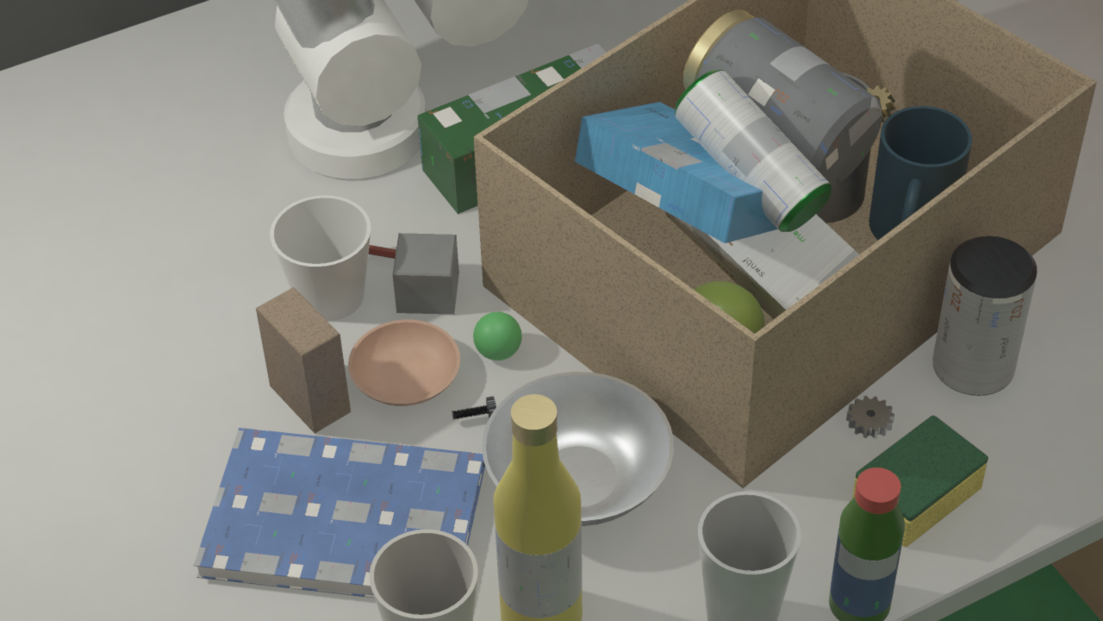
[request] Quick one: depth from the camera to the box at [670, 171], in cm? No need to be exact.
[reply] roughly 159 cm
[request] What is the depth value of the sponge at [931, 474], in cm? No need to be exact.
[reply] roughly 153 cm
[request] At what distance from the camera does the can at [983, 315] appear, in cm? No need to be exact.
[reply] roughly 156 cm
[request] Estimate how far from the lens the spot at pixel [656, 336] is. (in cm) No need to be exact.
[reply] roughly 155 cm
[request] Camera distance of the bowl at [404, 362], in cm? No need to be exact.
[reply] roughly 166 cm
